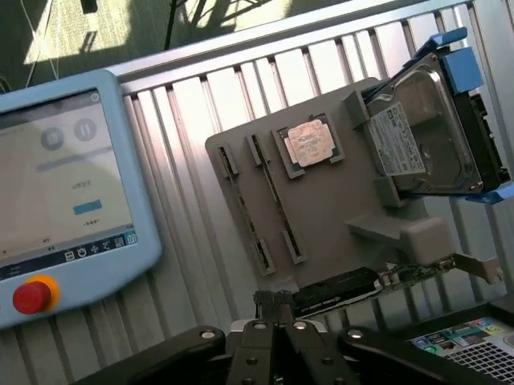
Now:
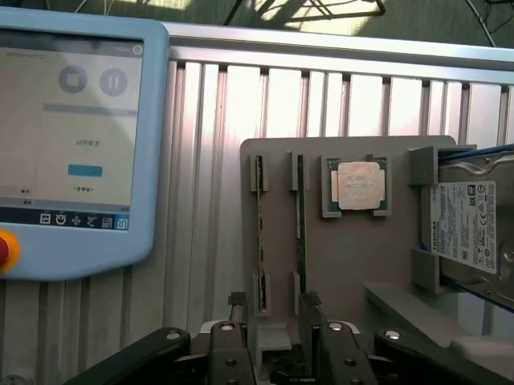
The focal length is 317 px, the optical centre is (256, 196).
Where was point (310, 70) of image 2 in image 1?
[240, 64]
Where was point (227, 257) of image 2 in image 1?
[226, 238]
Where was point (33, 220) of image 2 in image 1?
[60, 260]
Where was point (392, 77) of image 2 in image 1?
[308, 46]
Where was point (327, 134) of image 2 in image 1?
[272, 110]
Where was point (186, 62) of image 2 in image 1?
[137, 93]
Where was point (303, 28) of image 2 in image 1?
[238, 23]
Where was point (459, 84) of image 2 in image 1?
[366, 32]
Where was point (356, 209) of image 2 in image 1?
[314, 163]
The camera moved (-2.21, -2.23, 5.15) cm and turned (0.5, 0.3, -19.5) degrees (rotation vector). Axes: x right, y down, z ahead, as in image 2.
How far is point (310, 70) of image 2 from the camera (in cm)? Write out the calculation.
In image 1: (240, 64)
Lens distortion: small
With the camera's turn undone = (240, 64) rotated by (-0.5, -0.3, 19.5) degrees = (283, 69)
Disparity in x = 283 - 310 = -27 px
Pixels from centre = 283 - 256 = 27 px
Depth = (focal length * move right - pixels from centre * move ahead) / disparity = (317 * (-2.21) - 27 * 5.15) / (-27) = (-700.57 - 139.05) / (-27) = -839.62 / (-27) = 31.1 cm
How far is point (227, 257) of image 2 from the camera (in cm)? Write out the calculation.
In image 1: (226, 238)
Lens distortion: small
With the camera's turn undone = (226, 238) rotated by (-0.5, -0.3, 19.5) degrees = (212, 228)
Disparity in y = 228 - 257 = -29 px
Pixels from centre = 228 - 196 = 32 px
Depth = (focal length * move down - pixels from centre * move ahead) / disparity = (317 * (-2.23) - 32 * 5.15) / (-29) = (-706.91 - 164.8) / (-29) = -871.71 / (-29) = 30.1 cm
